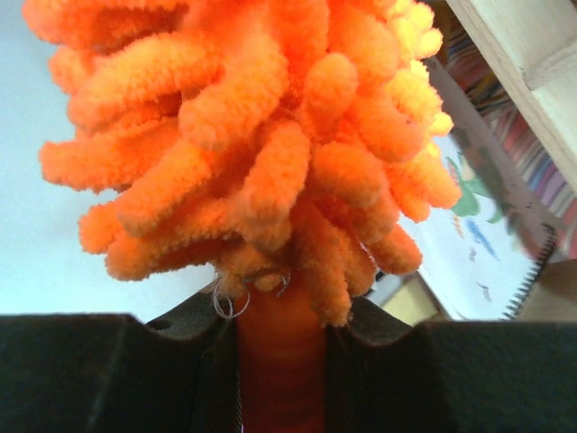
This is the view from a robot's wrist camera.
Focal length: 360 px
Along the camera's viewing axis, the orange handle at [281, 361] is nine centimetres out.
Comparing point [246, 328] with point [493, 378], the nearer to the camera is point [493, 378].
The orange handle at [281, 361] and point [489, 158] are thirty-five centimetres apart.
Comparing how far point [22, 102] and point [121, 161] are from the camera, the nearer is point [121, 161].
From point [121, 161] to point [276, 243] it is three centimetres.
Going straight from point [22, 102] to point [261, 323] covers thirty-four centimetres.
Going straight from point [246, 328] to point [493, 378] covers six centimetres.
